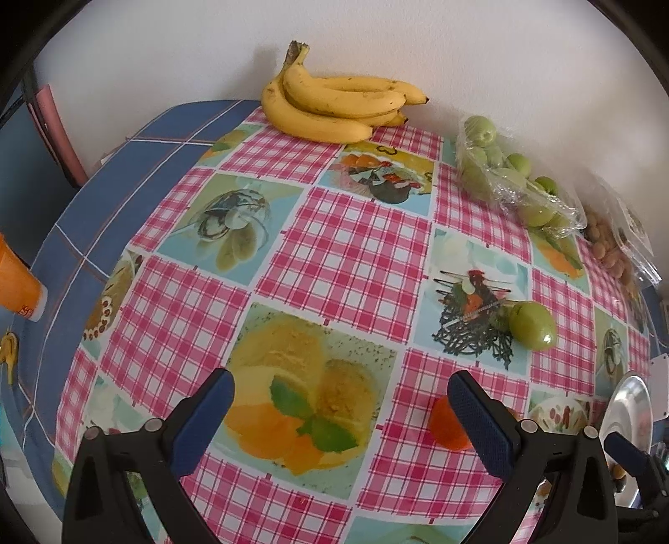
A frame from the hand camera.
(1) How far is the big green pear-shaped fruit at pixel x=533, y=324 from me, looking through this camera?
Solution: Relative to the camera, the big green pear-shaped fruit at pixel x=533, y=324 sits at a depth of 6.3 inches.
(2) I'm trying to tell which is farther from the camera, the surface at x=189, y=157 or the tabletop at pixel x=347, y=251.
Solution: From the camera's viewpoint, the farther of the surface at x=189, y=157 and the tabletop at pixel x=347, y=251 is the surface at x=189, y=157.
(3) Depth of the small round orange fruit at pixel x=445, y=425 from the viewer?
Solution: The small round orange fruit at pixel x=445, y=425 appears at a camera distance of 5.3 inches.
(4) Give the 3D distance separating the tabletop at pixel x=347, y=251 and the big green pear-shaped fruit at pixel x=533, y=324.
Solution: In the real scene, the tabletop at pixel x=347, y=251 and the big green pear-shaped fruit at pixel x=533, y=324 are separated by 6.6 inches, point to point.
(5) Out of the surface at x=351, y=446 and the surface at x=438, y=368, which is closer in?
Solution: Checking the surface at x=351, y=446 against the surface at x=438, y=368, the one with less depth is the surface at x=351, y=446.
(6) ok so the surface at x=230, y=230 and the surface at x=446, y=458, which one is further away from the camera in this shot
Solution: Looking at the surface at x=230, y=230 and the surface at x=446, y=458, the one further back is the surface at x=230, y=230.
